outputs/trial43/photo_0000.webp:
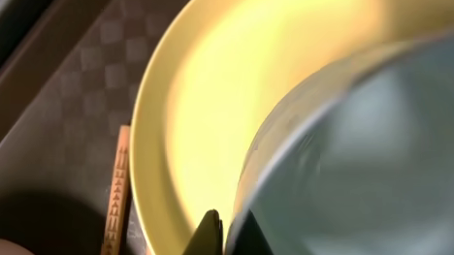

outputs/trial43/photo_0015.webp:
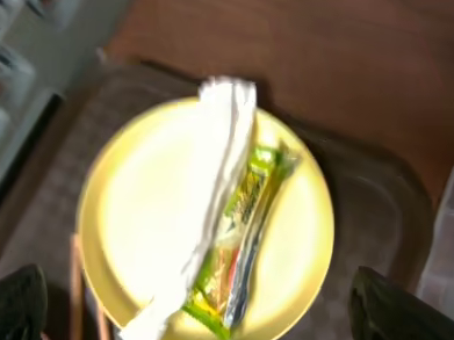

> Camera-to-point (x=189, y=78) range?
12.8 in, roughly.
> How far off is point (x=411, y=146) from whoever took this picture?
Close to 11.6 in.
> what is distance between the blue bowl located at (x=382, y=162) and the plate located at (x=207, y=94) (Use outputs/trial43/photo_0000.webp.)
~3.2 in
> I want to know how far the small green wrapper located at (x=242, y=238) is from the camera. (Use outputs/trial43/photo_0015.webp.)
10.7 in from the camera.
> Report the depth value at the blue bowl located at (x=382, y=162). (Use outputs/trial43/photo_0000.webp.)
Estimated at 5.2 in.
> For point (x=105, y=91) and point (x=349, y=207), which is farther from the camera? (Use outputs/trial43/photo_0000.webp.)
I think point (x=105, y=91).
